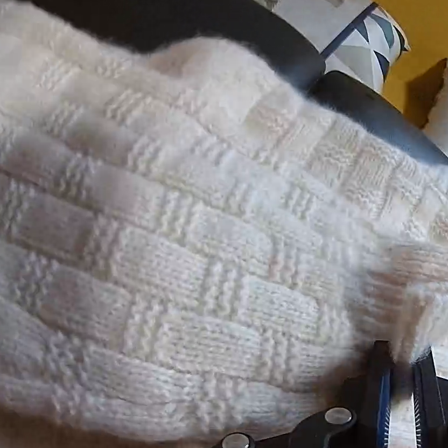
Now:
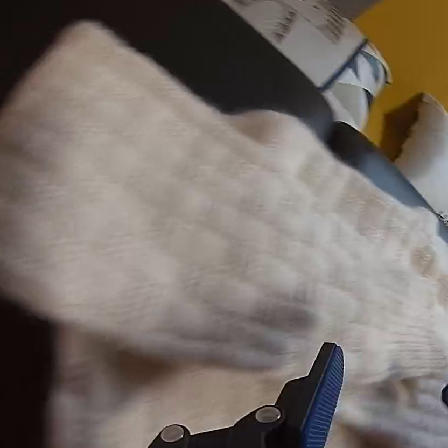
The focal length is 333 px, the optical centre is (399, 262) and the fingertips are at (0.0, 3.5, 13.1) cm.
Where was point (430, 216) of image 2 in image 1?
out of view
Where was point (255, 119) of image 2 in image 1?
[175, 51]
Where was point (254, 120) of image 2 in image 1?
[173, 52]
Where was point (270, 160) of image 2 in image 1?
[186, 95]
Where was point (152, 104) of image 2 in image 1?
[27, 51]
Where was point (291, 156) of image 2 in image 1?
[225, 89]
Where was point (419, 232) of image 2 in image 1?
[440, 196]
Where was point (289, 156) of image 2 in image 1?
[221, 88]
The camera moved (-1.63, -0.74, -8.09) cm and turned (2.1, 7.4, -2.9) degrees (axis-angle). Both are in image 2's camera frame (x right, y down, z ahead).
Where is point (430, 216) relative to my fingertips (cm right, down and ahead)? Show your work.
In image 1: out of view, so can't triangulate
Depth ~ 32.3 cm
Right of the camera = (x - centre x) * depth / focal length = (430 - 399) * 32.3 / 333 = 3.0 cm
Down from the camera = (y - centre y) * depth / focal length = (216 - 262) * 32.3 / 333 = -4.5 cm
Offset = (right, down, depth) - fingertips = (3.0, -4.5, 32.3) - (0.0, 3.5, 13.1) = (3.0, -8.0, 19.2) cm
Is that point where the fingertips would close? no
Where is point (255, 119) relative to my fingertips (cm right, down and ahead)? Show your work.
In image 1: (175, 51)
Lens distortion: too large to triangulate
Depth ~ 17.2 cm
Right of the camera ~ -8.6 cm
Down from the camera ~ -8.5 cm
Offset = (right, down, depth) - fingertips = (-8.6, -8.5, 17.2) - (0.0, 3.5, 13.1) = (-8.6, -12.0, 4.1) cm
Is that point where the fingertips would close? no
